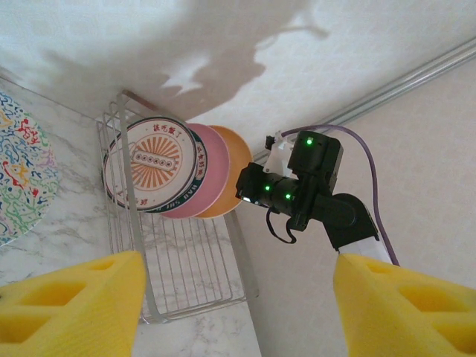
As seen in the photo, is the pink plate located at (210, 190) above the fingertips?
Yes.

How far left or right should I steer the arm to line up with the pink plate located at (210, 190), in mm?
Close to 56 millimeters to the left.

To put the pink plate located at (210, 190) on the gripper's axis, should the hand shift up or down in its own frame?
Shift down.

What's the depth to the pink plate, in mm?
533 millimeters.

